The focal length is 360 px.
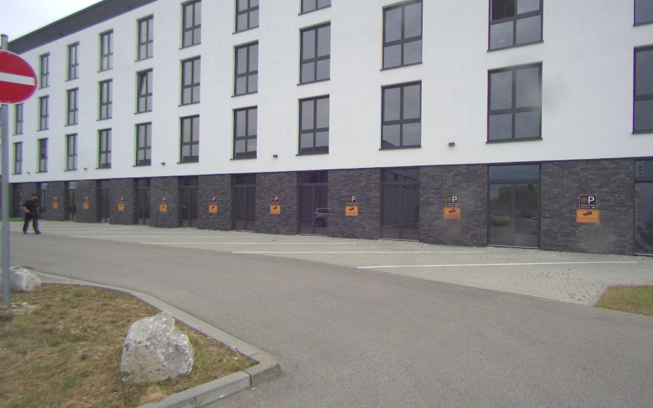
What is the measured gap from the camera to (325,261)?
8.69 m

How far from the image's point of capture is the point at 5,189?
1225 inches

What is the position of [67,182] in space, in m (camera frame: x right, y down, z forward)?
(-19.21, -1.50, 26.89)

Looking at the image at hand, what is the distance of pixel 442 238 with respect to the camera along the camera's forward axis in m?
13.4

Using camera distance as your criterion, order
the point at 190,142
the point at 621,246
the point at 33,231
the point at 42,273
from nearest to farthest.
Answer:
the point at 42,273 < the point at 621,246 < the point at 33,231 < the point at 190,142

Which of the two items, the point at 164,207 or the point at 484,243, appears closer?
the point at 484,243

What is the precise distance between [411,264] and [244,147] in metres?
12.5

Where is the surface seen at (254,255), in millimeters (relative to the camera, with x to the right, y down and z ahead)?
(-1937, 1327, 9700)

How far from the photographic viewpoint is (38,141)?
2880cm

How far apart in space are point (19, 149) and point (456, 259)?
119 feet

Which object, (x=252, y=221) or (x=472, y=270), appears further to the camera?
(x=252, y=221)

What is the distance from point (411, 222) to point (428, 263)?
6.10m

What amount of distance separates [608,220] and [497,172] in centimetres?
356

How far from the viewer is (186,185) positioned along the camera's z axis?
67.3 feet

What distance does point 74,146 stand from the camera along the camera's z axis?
25.7 m

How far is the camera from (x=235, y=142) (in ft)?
62.2

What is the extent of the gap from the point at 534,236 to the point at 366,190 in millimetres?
6337

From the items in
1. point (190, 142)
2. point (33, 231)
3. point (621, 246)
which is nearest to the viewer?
point (621, 246)

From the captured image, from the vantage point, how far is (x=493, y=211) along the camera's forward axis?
12935mm

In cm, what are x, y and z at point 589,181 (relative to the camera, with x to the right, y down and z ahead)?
(839, -70, 1123)

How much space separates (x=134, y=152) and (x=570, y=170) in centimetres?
2311

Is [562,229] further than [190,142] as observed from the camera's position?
No

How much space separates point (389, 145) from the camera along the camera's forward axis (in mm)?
14374
